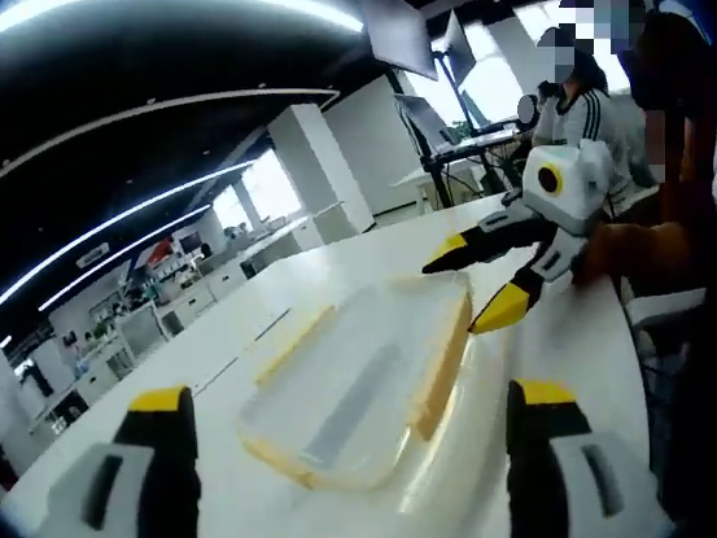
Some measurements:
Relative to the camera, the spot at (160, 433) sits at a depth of 0.06 metres.
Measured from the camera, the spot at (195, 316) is 2.00 metres away.
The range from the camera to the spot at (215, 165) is 4.51 metres.
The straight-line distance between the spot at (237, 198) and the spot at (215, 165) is 1.05 metres.
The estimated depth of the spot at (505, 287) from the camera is 0.18 metres.
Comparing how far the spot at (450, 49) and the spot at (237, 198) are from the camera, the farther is the spot at (237, 198).
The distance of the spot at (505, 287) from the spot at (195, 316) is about 2.39 metres.
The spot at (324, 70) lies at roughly 3.30 metres from the camera.
